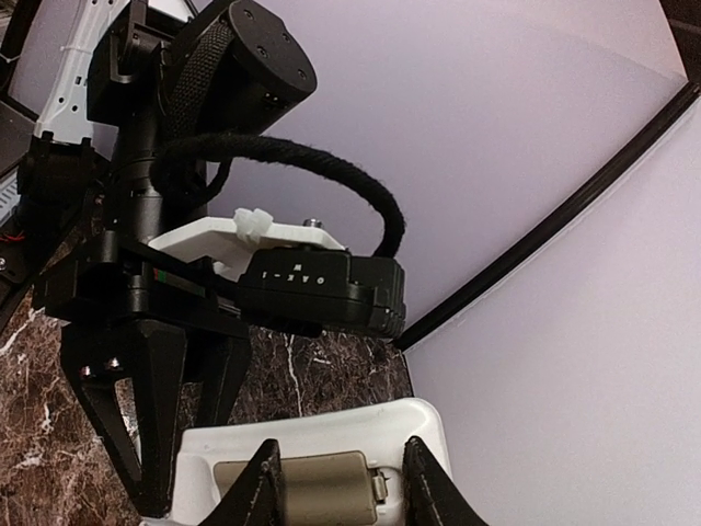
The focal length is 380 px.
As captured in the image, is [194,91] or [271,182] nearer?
[194,91]

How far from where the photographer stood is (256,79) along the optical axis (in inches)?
5.28

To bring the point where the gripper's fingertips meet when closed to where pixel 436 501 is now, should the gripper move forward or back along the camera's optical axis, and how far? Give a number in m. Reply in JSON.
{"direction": "back", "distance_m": 0.031}

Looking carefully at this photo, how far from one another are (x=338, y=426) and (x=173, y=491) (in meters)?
0.07

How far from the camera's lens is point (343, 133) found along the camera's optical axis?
57.1 centimetres

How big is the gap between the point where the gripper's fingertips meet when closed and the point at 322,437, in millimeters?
14

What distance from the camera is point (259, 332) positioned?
0.57 metres

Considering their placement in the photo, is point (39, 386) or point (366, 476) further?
point (39, 386)

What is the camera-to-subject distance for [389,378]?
2.435 ft

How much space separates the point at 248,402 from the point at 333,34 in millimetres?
527

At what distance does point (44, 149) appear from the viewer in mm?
287

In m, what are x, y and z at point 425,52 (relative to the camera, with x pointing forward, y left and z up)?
(0.496, -0.129, 0.320)

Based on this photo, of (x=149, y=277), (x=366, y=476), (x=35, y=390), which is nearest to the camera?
(x=366, y=476)

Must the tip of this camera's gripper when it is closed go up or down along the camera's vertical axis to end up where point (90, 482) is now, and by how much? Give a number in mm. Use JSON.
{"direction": "down", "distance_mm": 157}

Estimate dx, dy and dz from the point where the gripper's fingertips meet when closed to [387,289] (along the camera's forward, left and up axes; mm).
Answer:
(18, -14, 44)

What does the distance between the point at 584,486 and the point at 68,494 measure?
672 millimetres

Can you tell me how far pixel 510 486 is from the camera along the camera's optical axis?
52.1 cm

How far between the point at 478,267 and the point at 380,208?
2.440 ft

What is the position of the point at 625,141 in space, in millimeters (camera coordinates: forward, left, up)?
(616, -614, 262)

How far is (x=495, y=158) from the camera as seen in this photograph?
2.059 feet

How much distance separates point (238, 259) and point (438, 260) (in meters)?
0.67

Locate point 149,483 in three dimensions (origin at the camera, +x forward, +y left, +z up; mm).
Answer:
(113, 72, -83)

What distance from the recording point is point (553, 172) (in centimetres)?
65.5

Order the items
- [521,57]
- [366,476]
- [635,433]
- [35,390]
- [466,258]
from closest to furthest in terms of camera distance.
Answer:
1. [366,476]
2. [35,390]
3. [635,433]
4. [521,57]
5. [466,258]

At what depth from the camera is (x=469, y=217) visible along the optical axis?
70.6 centimetres

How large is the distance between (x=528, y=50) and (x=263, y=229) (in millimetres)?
606

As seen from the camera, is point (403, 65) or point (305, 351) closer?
point (403, 65)
